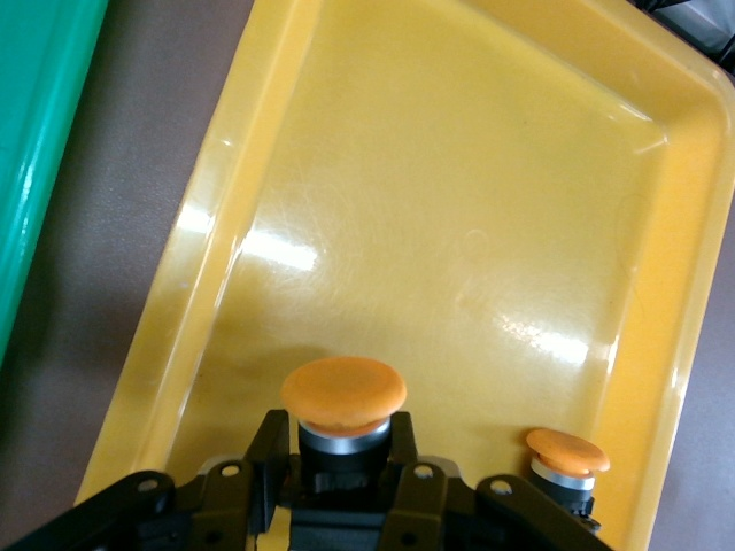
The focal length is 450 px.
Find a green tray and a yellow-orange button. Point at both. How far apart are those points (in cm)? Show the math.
Green tray: pixel (39, 45), depth ≈ 16.3 cm
Yellow-orange button: pixel (342, 395), depth ≈ 14.0 cm
Difference in the image plane ≈ 16.7 cm
Depth difference = 16.3 − 14.0 = 2.3 cm
Total distance = √(difference in the image plane² + depth difference²) = √(16.7² + 2.3²) = 16.9 cm
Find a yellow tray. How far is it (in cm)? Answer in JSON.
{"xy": [471, 194], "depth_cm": 22.6}
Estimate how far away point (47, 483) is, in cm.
16.6
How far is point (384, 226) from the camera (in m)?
0.210
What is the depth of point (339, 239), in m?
0.202
